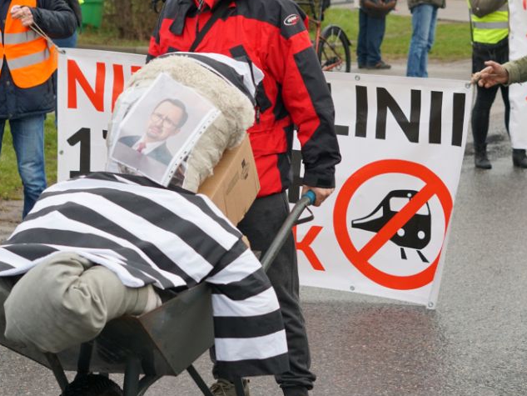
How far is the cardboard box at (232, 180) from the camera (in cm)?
390.2
